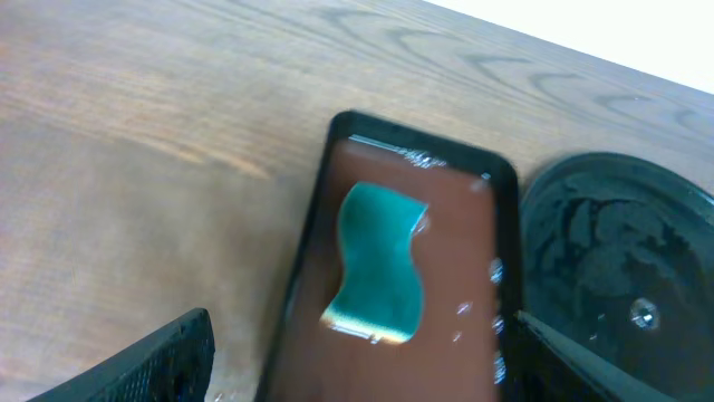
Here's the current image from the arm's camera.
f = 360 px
The green sponge lies ahead of the gripper tips, along the gripper axis, by 13.2 cm.
The green sponge is positioned to the gripper's right.
